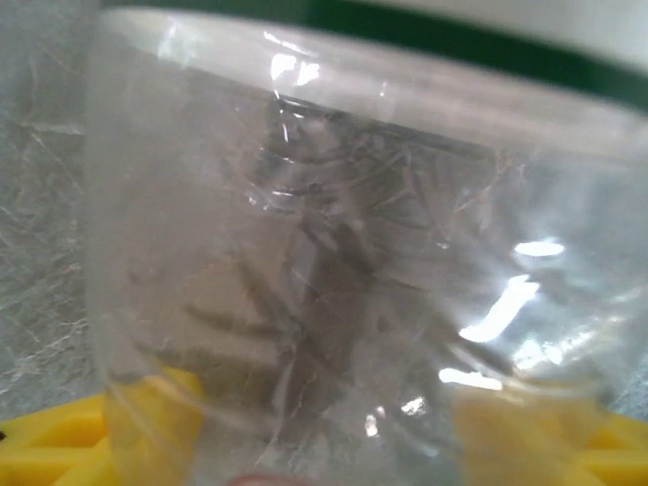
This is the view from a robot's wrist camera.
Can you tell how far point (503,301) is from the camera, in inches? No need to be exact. 4in.
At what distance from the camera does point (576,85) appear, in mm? 79mm.
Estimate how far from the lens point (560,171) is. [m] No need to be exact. 0.09m.
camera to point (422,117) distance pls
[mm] 82mm.
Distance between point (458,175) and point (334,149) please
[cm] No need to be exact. 3cm.
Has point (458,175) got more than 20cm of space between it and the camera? No.
